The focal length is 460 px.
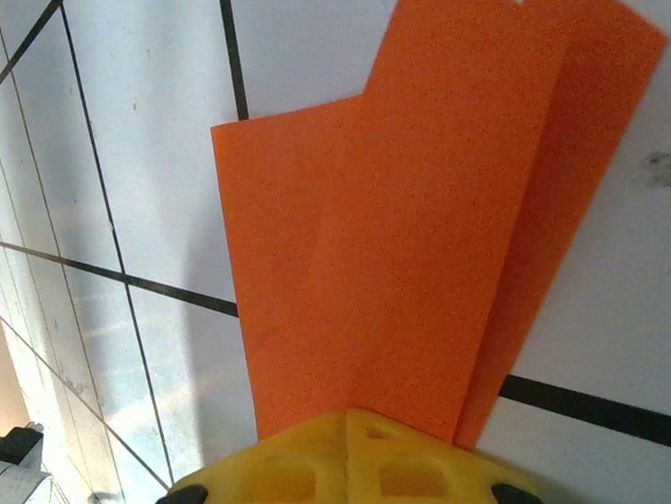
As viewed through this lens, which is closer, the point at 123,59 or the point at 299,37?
the point at 299,37

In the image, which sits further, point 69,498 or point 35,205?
point 69,498

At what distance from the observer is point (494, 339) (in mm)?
64

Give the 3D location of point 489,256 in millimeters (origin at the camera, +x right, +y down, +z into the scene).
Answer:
(21, 1, 61)

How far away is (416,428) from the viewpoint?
78 millimetres

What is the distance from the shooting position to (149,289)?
16.1 cm

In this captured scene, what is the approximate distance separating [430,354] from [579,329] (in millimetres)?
23

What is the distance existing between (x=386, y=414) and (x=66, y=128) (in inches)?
7.01

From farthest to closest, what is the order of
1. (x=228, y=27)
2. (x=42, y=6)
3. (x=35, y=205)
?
(x=35, y=205) > (x=42, y=6) > (x=228, y=27)

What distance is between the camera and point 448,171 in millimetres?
63

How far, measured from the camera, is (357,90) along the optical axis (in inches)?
2.88

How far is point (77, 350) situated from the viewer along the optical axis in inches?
10.83

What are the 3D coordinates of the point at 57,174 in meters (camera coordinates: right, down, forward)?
(-0.129, -0.036, 0.213)

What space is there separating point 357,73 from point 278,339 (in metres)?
0.058

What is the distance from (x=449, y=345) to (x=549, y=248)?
0.021 metres

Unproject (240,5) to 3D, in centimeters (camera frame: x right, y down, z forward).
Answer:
(-1.8, -4.7, 8.9)

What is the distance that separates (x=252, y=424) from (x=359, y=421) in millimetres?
56

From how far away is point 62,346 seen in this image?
30.8 centimetres

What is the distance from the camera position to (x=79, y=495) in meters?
0.426

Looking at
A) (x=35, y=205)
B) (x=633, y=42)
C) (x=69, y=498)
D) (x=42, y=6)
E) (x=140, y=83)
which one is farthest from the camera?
(x=69, y=498)

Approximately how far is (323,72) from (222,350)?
0.276 feet

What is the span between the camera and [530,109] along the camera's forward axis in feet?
0.176

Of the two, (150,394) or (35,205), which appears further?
(35,205)
